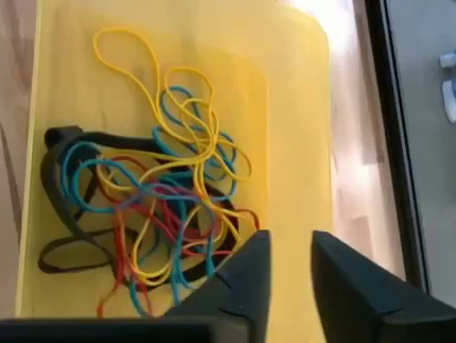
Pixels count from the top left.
Input: For a student exercise: find the displacement, in the gripper frame, from the fingertips to the translucent yellow bin at (252, 43). Tell me briefly.
Output: Looks like 2.1 cm left, 6.9 cm up and 23.4 cm forward.
Input: In which direction and by how much should the end effector translate sideways to align with the black strip at (401, 164)? Tell me briefly.
Output: Around 14.7 cm right.
Input: Please report the distance between the lens and the black strip at (401, 164). Answer in a sentence.
Output: I'd estimate 39.8 cm.
